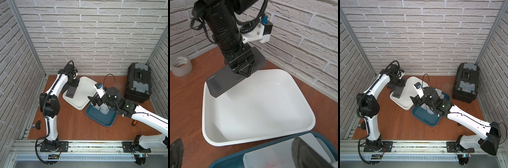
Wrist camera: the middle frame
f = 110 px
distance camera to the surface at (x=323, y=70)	53 cm
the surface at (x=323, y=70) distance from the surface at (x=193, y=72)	59 cm
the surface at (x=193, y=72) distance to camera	52 cm
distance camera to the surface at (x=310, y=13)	45 cm
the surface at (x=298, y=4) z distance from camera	46 cm
